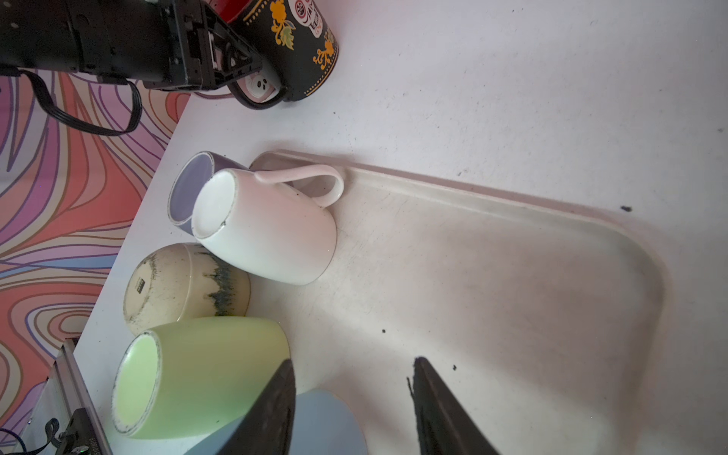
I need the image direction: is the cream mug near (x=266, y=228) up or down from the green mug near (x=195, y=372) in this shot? up
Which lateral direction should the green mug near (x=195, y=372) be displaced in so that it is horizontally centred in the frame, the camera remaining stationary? right
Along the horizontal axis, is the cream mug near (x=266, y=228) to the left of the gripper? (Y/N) Y
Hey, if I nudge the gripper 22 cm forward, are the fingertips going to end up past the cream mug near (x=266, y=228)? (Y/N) Y
